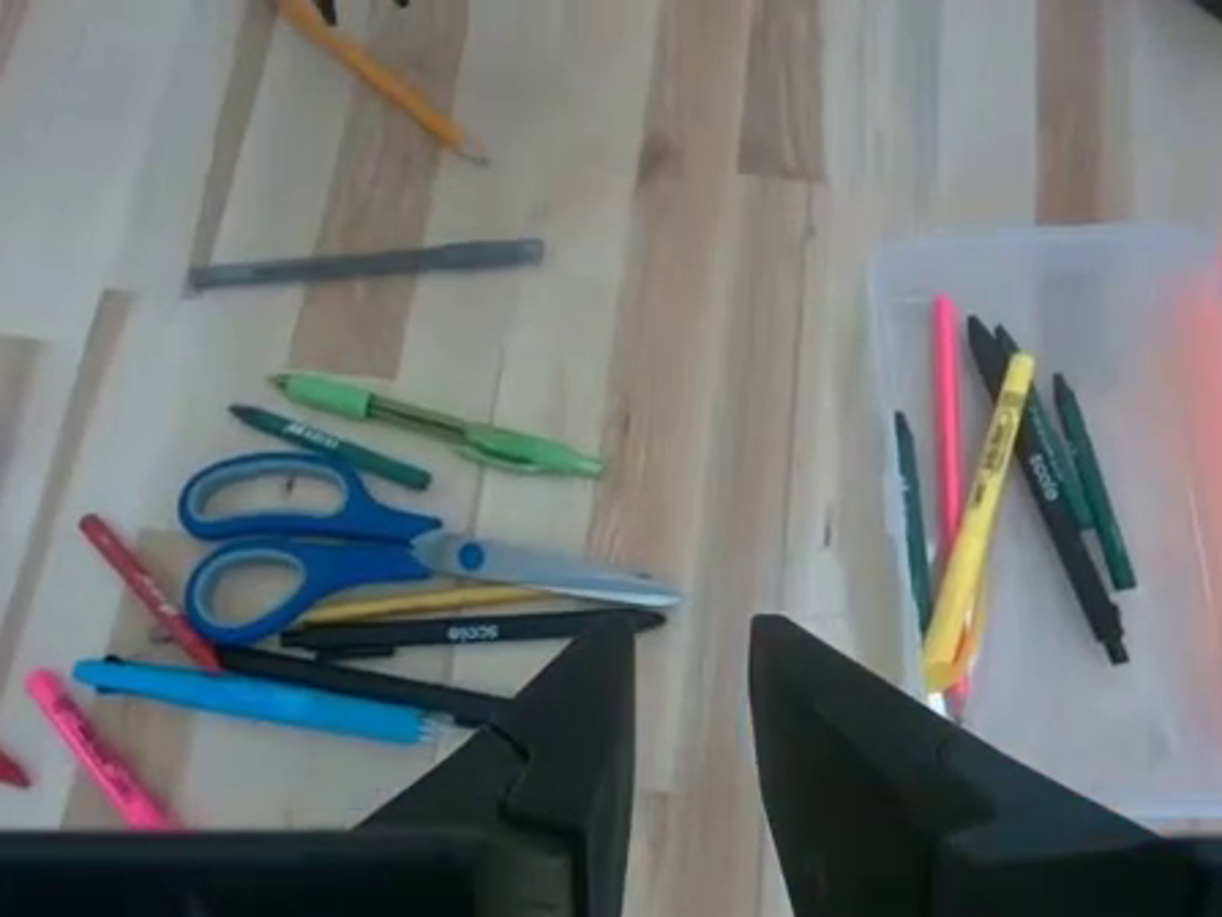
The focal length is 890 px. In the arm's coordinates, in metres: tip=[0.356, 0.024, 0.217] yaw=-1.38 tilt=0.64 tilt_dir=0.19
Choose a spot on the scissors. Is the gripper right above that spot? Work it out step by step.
Scissors: at (347, 547)
Going straight down, the gripper lands at: (637, 720)
Offset right in the image: about -0.110 m
Offset up in the image: about 0.063 m
Image right, in the arm's axes = (cos(yaw), sin(yaw)) = (cos(-1.38), sin(-1.38)) = (0.190, -0.982)
Image up, in the arm's axes = (-sin(yaw), cos(yaw)) = (0.982, 0.190)
Move = offset right * image right + offset up * image up = -0.110 * (0.190, -0.982) + 0.063 * (0.982, 0.190) = (0.041, 0.120) m
New position = tip + move = (0.356, 0.024) + (0.041, 0.120) = (0.397, 0.144) m
Distance to move = sqrt(0.041^2 + 0.120^2) = 0.127 m
Lined up (within 0.02 m)? 0.127 >= 0.02, so no
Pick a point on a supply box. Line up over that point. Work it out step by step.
Supply box: at (1176, 792)
Going straight down, the gripper lands at: (637, 720)
Offset right in the image: about 0.195 m
Offset up in the image: about -0.026 m
Image right, in the arm's axes = (cos(yaw), sin(yaw)) = (cos(-1.38), sin(-1.38)) = (0.190, -0.982)
Image up, in the arm's axes = (-sin(yaw), cos(yaw)) = (0.982, 0.190)
Move = offset right * image right + offset up * image up = 0.195 * (0.190, -0.982) + (-0.026) * (0.982, 0.190) = (0.012, -0.196) m
New position = tip + move = (0.356, 0.024) + (0.012, -0.196) = (0.368, -0.172) m
Distance to move = sqrt(0.012^2 + (-0.196)^2) = 0.196 m
Lined up already (within 0.02 m)? 0.196 >= 0.02, so no
